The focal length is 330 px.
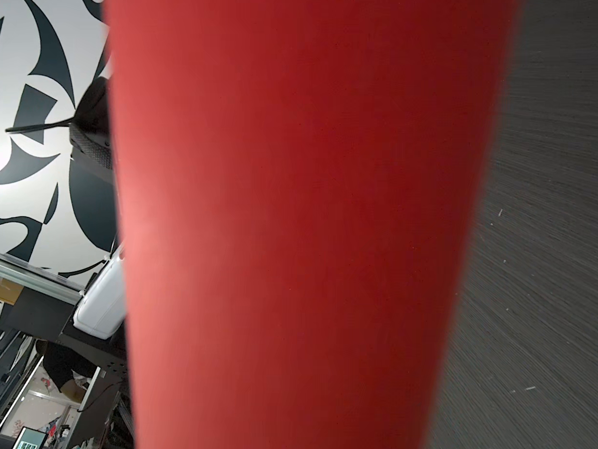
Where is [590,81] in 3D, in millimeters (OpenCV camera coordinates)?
(361, -170, 462)

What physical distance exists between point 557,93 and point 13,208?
0.975m

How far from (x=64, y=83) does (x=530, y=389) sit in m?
0.814

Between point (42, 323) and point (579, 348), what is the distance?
990mm

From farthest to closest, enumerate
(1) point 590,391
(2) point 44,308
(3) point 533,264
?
(2) point 44,308 → (3) point 533,264 → (1) point 590,391

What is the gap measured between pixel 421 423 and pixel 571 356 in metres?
0.396

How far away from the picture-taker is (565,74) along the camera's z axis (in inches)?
19.45

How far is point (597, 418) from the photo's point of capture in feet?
1.142

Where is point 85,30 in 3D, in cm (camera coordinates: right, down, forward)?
(-39.0, -33.0, 52.1)

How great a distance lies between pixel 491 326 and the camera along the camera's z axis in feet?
1.487

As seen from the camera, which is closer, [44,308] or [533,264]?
[533,264]

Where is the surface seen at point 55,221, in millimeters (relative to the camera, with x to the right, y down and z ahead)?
(-537, -5, 642)

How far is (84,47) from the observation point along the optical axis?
0.530 metres

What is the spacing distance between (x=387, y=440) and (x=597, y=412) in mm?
386

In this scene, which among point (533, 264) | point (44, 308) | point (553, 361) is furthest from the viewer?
point (44, 308)

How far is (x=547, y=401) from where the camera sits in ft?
1.250

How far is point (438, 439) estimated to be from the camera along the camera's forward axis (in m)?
0.456

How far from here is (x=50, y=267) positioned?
68.0 cm

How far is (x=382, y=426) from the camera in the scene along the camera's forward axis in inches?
2.92

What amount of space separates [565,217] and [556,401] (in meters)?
0.186

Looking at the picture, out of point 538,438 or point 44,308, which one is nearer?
point 538,438

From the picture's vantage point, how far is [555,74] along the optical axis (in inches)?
19.92

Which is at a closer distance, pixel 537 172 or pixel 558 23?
pixel 537 172
